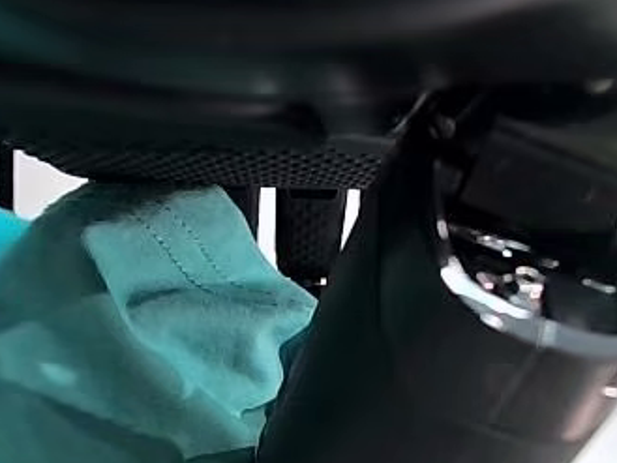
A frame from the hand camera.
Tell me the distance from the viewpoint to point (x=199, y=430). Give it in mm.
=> 85
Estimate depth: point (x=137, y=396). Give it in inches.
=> 3.3
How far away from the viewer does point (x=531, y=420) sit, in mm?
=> 63
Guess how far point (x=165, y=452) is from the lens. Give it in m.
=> 0.084
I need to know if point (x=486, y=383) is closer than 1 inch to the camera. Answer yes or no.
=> No.
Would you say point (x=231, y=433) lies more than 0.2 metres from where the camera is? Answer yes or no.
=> No.
